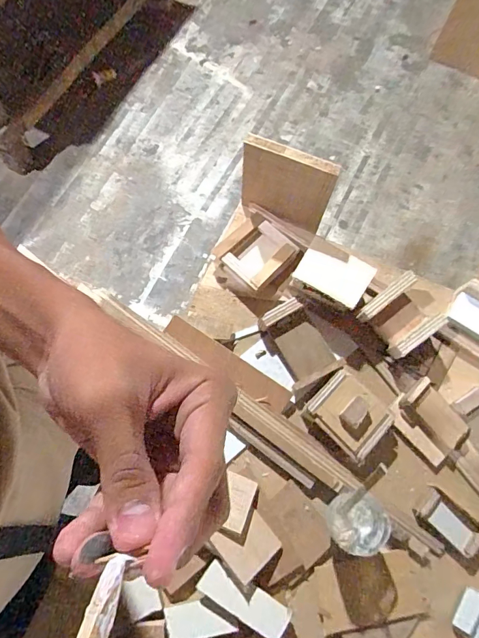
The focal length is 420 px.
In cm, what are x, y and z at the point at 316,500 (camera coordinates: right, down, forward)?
(10.1, 23.9, 54.5)

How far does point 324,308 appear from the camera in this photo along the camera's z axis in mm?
608

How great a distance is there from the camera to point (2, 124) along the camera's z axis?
4.812ft

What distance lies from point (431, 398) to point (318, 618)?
31.0 cm

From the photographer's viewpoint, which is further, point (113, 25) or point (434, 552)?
point (113, 25)

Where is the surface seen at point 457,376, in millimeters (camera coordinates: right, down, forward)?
(315, 83, 600)

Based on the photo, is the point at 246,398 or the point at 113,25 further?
the point at 113,25

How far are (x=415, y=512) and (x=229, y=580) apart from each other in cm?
24.9

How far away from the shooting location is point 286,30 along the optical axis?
182.8 cm

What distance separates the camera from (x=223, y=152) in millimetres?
1665

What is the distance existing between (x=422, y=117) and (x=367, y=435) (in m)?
1.655

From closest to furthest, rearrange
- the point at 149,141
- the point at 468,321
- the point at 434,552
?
the point at 434,552
the point at 468,321
the point at 149,141

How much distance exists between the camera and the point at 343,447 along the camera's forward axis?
0.535 m

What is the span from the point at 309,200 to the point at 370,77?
5.119ft

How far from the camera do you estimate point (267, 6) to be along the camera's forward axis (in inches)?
73.04

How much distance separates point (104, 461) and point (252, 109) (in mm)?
1806

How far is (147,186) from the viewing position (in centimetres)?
163.4

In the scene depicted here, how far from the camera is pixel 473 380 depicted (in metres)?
0.593

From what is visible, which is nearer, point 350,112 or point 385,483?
point 385,483

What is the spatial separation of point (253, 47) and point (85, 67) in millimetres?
706

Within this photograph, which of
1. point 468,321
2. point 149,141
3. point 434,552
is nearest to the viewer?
point 434,552

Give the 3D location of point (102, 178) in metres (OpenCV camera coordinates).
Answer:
(-0.538, -0.554, 1.634)

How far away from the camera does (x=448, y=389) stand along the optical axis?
597mm
